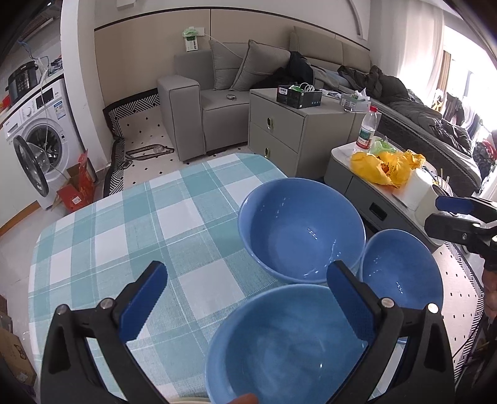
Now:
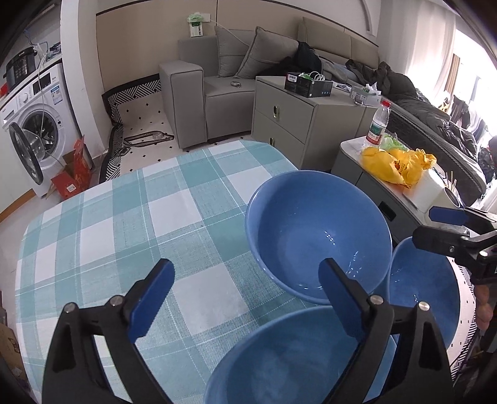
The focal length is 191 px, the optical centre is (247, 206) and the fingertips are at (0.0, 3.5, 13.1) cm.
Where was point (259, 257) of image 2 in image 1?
[253, 252]
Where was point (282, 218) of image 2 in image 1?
[271, 219]
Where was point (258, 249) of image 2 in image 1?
[251, 246]
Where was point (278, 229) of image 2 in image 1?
[268, 228]
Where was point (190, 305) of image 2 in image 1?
[195, 294]
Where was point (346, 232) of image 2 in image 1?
[327, 228]
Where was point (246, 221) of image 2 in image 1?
[238, 223]
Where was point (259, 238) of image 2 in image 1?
[251, 237]
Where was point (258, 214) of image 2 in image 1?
[249, 216]
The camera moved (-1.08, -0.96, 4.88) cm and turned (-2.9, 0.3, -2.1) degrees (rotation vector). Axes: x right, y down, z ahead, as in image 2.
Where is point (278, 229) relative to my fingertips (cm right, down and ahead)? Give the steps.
Match in image 1: (268, 228)
Lens distortion: small
With the camera's turn undone = (268, 228) rotated by (2.9, -0.3, 2.1) degrees = (266, 219)
Parallax in x = 266 − 278 = -12 px
Pixels from centre = 266 − 247 = 19 px
Depth = (focal length × move right − pixels from centre × move ahead) / parallax = (191 × (-1.08) − 19 × 4.88) / (-12) = (-206.28 − 92.72) / (-12) = -299 / (-12) = 24.9 cm
Right of the camera = (x − centre x) × depth / focal length = (278 − 247) × 24.9 / 191 = 4.0 cm
Down from the camera = (y − centre y) × depth / focal length = (229 − 206) × 24.9 / 191 = 3.0 cm
From the fingertips = (right, down, depth) − fingertips = (4.0, 3.0, 24.9) − (0.0, 3.5, 13.1) = (4.0, -0.5, 11.8) cm
Would the fingertips close on that exact spot? no
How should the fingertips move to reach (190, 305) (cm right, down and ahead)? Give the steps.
Match in image 1: (195, 294)
Lens distortion: too large to triangulate
Depth by eye ≈ 20.1 cm
Right of the camera ≈ -6.8 cm
Down from the camera ≈ 11.9 cm
From the fingertips = (right, down, depth) − fingertips = (-6.8, 11.9, 20.1) − (0.0, 3.5, 13.1) = (-6.8, 8.4, 7.0) cm
Would the fingertips close on that exact spot? no
